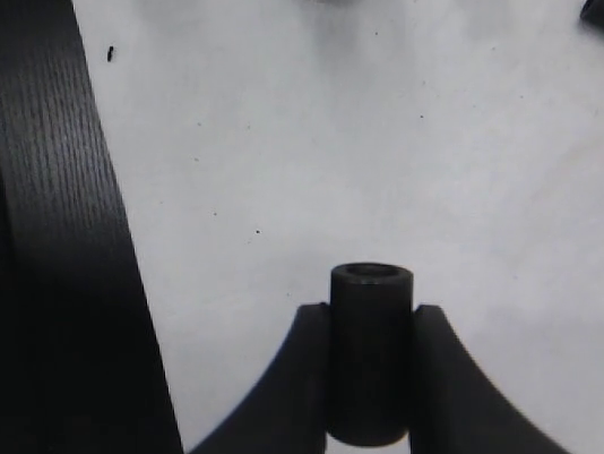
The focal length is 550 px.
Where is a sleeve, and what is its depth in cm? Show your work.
Pixel: (371, 365)
Endpoints: (368, 446), (372, 263)
Span in the image = sqrt((372 - 368)^2 + (446 - 263)^2) = 183 px
Actual span: about 3.5 cm
Distance = focal length * actual span / span in the image = 550 * 3.5 / 183 = 10.5 cm
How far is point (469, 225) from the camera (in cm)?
30.0
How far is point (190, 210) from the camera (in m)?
0.290
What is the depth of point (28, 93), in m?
0.289
